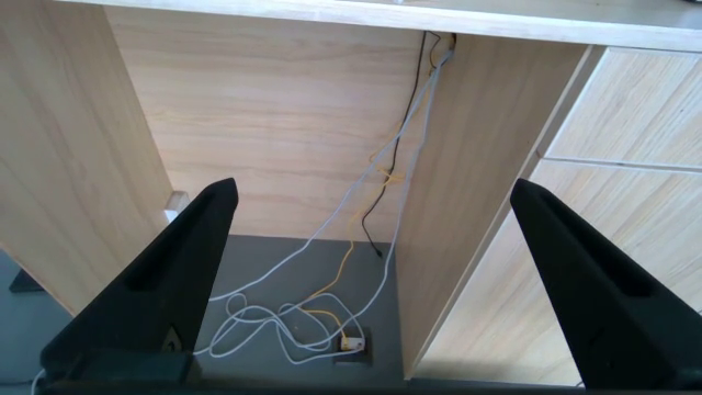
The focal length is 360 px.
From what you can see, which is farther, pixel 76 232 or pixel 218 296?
pixel 218 296

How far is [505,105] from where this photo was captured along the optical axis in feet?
1.65

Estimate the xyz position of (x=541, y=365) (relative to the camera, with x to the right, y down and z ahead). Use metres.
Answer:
(0.431, 0.363, 0.843)

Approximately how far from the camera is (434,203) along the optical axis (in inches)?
31.86

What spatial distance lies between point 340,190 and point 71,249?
658 mm

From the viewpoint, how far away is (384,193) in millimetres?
1107

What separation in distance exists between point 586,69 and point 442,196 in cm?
42.9

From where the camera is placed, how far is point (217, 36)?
0.80 metres

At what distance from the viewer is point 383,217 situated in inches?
46.56

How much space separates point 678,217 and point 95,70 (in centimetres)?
102.7

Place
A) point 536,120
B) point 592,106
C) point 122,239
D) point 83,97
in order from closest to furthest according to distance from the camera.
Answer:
point 592,106 → point 536,120 → point 83,97 → point 122,239

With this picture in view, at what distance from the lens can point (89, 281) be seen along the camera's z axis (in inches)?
30.74

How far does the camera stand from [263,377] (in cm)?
99.9

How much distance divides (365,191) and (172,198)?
57.7cm

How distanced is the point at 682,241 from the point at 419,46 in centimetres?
57.5

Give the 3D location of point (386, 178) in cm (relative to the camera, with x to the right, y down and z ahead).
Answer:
(10.1, -8.0, 106.5)

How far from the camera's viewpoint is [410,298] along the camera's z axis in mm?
974

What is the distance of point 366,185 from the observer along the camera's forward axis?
1.09 m

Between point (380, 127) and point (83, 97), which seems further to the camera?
point (380, 127)

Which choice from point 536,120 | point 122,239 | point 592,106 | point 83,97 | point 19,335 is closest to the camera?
point 592,106

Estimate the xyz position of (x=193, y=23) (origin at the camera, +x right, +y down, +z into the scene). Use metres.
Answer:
(-0.337, -0.390, 0.782)

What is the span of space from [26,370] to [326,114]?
1024 mm

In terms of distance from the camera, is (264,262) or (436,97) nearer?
(436,97)
